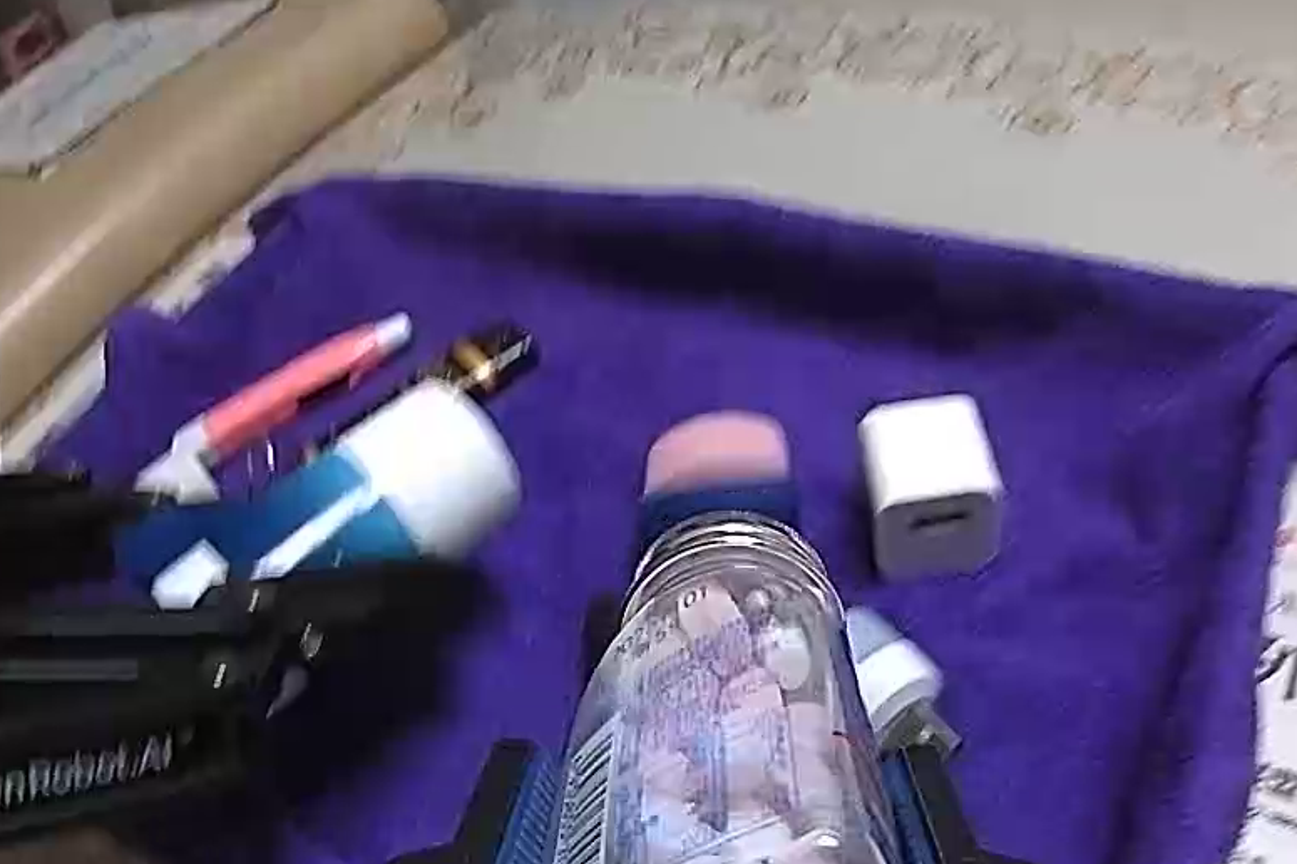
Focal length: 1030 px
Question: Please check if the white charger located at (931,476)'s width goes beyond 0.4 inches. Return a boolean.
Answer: True

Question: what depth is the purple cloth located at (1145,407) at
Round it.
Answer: Roughly 22 centimetres from the viewpoint.

